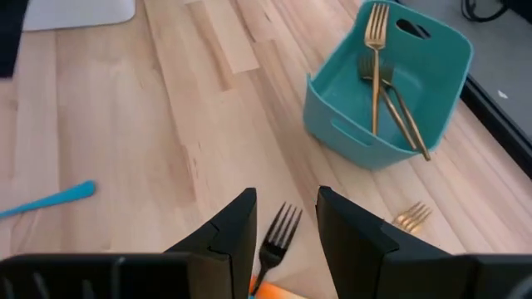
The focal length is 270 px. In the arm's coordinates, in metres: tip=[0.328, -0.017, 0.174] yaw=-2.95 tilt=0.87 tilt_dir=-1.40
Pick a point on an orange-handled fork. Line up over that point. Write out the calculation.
Orange-handled fork: at (278, 237)
Going straight down, the gripper lands at: (269, 260)
Error right in the picture: about 0.010 m
Error up in the picture: about 0.022 m
Picture right, in the arm's axes = (cos(yaw), sin(yaw)) = (cos(-2.95), sin(-2.95)) = (-0.982, -0.190)
Picture up, in the arm's axes = (-sin(yaw), cos(yaw)) = (0.190, -0.982)
Move = error right * picture right + error up * picture up = 0.010 * (-0.982, -0.190) + 0.022 * (0.190, -0.982) = (-0.006, -0.024) m
Goal = tip + move = (0.328, -0.017) + (-0.006, -0.024) = (0.322, -0.041) m
Distance to move = sqrt((-0.006)^2 + (-0.024)^2) = 0.025 m
Lined up to begin with (within 0.02 m)? 0.025 >= 0.02, so no
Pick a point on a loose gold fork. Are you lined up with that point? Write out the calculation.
Loose gold fork: at (413, 217)
Going straight down, the gripper lands at: (269, 260)
Error right in the picture: about 0.162 m
Error up in the picture: about 0.046 m
Picture right, in the arm's axes = (cos(yaw), sin(yaw)) = (cos(-2.95), sin(-2.95)) = (-0.982, -0.190)
Picture up, in the arm's axes = (-sin(yaw), cos(yaw)) = (0.190, -0.982)
Move = error right * picture right + error up * picture up = 0.162 * (-0.982, -0.190) + 0.046 * (0.190, -0.982) = (-0.150, -0.076) m
Goal = tip + move = (0.328, -0.017) + (-0.150, -0.076) = (0.178, -0.093) m
Distance to move = sqrt((-0.150)^2 + (-0.076)^2) = 0.168 m
Lined up (within 0.02 m)? 0.168 >= 0.02, so no
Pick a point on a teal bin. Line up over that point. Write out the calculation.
Teal bin: at (332, 117)
Going straight down, the gripper lands at: (269, 260)
Error right in the picture: about 0.062 m
Error up in the picture: about 0.126 m
Picture right, in the arm's axes = (cos(yaw), sin(yaw)) = (cos(-2.95), sin(-2.95)) = (-0.982, -0.190)
Picture up, in the arm's axes = (-sin(yaw), cos(yaw)) = (0.190, -0.982)
Move = error right * picture right + error up * picture up = 0.062 * (-0.982, -0.190) + 0.126 * (0.190, -0.982) = (-0.037, -0.136) m
Goal = tip + move = (0.328, -0.017) + (-0.037, -0.136) = (0.291, -0.153) m
Distance to move = sqrt((-0.037)^2 + (-0.136)^2) = 0.141 m
Lined up to begin with (within 0.02 m)? 0.141 >= 0.02, so no
